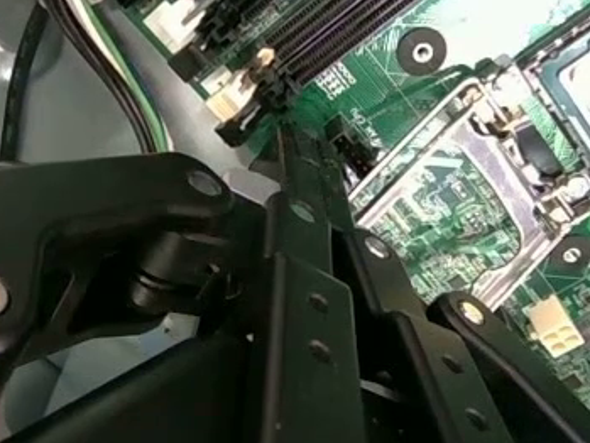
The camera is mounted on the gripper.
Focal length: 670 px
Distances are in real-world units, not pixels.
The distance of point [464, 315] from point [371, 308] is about eighteen millimetres.
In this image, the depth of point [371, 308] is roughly one hundred eleven millimetres.
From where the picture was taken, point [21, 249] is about seventy-nine millimetres away.
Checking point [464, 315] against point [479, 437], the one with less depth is point [479, 437].
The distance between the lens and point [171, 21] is one hundred forty-one millimetres.
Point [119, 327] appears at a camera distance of one hundred eleven millimetres.
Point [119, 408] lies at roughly seventy-one millimetres from the camera.
